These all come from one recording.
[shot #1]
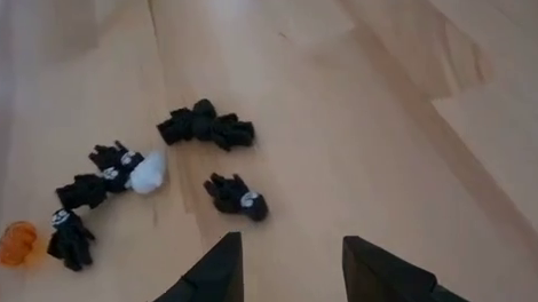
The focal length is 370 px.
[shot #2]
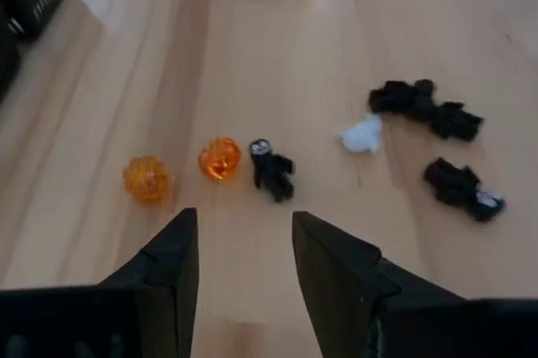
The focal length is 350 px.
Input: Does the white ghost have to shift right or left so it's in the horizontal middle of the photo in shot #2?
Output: left
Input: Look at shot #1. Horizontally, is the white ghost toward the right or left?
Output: left
